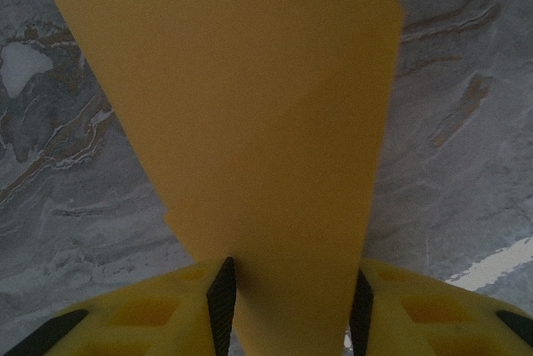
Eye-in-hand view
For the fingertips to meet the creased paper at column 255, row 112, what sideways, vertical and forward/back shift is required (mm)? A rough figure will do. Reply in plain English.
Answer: Using the gripper's own axes, the move from the fingertips to the creased paper at column 255, row 112 is 10 millimeters to the left, 38 millimeters up and 24 millimeters forward.
